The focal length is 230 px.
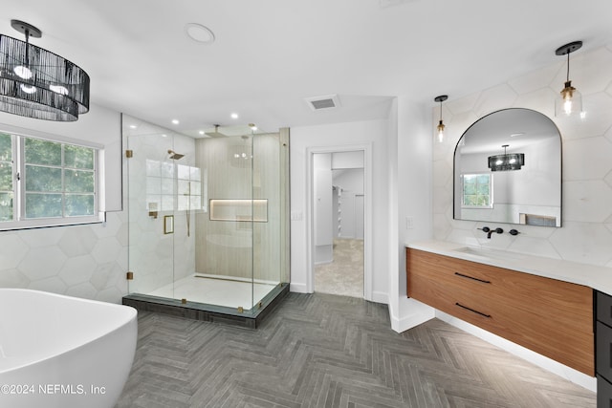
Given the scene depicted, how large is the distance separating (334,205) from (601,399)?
6266mm

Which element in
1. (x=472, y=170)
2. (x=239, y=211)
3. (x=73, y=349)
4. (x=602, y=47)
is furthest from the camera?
(x=239, y=211)

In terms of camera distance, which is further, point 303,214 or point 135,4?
point 303,214

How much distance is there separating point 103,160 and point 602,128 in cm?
459

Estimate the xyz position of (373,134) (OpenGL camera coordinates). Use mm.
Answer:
(906, 938, -3062)

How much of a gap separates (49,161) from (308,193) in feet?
9.24

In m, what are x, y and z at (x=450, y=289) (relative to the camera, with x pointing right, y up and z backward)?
(1.29, -0.76, -2.02)

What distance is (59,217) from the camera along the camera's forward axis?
2342 mm

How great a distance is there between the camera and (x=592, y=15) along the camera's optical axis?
135 centimetres

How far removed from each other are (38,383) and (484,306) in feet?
8.77

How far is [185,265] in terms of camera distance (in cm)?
320

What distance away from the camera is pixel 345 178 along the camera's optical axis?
300 inches

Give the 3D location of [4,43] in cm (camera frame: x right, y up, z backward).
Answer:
(-155, 83, -117)

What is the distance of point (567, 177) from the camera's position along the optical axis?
5.79 ft

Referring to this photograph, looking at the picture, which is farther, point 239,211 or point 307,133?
point 307,133

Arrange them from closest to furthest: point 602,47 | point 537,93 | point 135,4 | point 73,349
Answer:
1. point 73,349
2. point 135,4
3. point 602,47
4. point 537,93

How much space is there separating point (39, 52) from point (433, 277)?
3204 mm

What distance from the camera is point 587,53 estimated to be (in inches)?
65.2

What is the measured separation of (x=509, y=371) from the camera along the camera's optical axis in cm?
184

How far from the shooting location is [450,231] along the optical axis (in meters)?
2.48

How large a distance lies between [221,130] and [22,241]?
220 centimetres

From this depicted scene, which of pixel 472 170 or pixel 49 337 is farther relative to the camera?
pixel 472 170

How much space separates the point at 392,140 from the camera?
2.58 meters
